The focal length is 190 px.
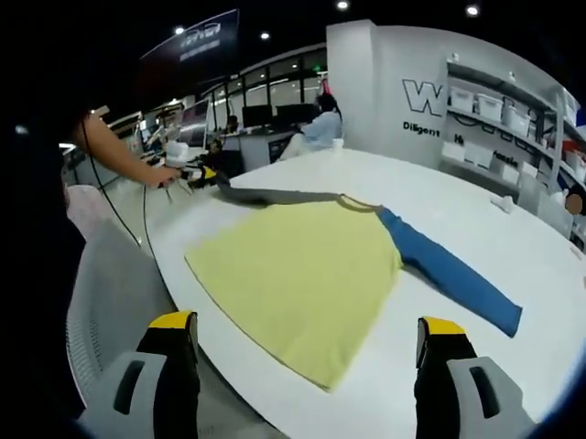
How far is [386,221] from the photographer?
1.406 ft

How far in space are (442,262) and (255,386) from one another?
1.230 ft

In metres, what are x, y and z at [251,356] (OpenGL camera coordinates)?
(-0.066, -0.160, -0.198)

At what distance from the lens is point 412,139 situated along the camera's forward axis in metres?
2.106

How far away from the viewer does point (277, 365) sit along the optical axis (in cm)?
19.0

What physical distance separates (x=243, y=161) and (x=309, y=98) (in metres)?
1.990

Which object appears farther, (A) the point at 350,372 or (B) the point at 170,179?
(B) the point at 170,179

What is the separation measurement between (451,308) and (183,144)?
714 millimetres

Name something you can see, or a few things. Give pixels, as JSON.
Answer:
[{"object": "white table", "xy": [476, 230]}, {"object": "grey chair", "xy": [109, 302]}]

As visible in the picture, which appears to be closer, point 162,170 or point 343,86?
point 162,170

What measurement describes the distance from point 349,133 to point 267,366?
2786 mm

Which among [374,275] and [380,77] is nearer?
[374,275]

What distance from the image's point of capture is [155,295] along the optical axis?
10.51 inches

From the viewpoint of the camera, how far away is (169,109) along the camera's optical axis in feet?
12.627

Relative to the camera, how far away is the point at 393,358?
183mm

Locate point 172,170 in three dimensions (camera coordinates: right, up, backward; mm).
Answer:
(-370, 165, -437)

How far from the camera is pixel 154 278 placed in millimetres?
302

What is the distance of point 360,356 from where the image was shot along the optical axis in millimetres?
194
